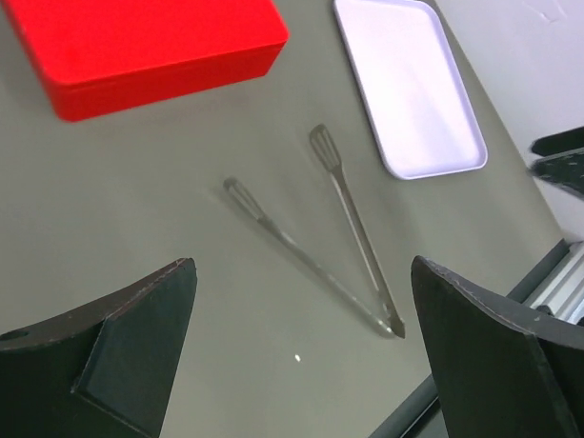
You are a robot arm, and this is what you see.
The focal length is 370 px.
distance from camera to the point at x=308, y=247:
43.2 centimetres
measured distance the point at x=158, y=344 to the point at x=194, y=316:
26.0 centimetres
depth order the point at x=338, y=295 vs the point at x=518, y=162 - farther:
The point at x=518, y=162
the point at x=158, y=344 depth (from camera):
11.3 centimetres
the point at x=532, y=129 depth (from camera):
67.7 centimetres
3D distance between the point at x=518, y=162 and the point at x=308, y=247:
46.9 centimetres
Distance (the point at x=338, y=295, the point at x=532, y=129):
52.8 centimetres
